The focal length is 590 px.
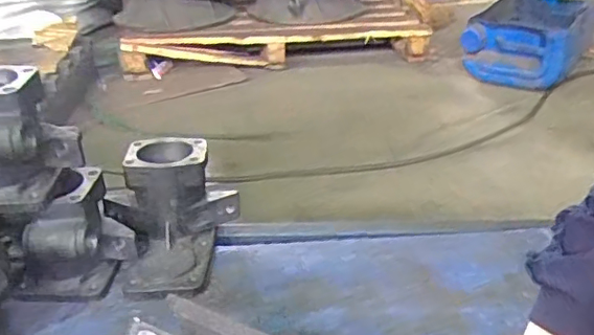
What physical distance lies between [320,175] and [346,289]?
1.740 feet

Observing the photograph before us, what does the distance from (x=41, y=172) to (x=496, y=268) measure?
0.54m

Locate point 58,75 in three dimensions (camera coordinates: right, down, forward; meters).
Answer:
(-0.555, -0.213, 1.375)

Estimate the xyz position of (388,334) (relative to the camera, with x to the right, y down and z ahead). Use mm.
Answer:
(101, 184, 653)

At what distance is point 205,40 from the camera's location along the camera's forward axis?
1737mm

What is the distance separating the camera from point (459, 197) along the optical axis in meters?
1.14

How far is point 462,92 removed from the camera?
1.57 meters

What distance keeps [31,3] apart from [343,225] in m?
1.33

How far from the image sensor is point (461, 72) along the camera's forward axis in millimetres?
1723

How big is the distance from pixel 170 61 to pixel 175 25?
0.423 feet

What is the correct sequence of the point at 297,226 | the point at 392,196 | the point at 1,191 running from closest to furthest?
1. the point at 1,191
2. the point at 297,226
3. the point at 392,196

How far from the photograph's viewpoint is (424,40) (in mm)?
1696

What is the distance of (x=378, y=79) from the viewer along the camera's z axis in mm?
1693

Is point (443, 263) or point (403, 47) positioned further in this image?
point (403, 47)

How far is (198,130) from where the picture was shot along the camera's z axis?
57.18 inches

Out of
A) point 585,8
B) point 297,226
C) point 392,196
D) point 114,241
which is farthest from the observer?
point 585,8

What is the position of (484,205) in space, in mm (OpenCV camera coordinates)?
(352, 71, 1108)

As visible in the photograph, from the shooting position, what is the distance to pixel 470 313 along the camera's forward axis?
66.7 centimetres

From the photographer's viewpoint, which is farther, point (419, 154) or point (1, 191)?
point (419, 154)

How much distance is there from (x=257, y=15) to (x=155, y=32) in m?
0.31

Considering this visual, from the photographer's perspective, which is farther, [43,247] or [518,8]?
[518,8]

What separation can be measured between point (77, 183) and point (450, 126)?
953 mm

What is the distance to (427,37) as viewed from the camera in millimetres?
1699
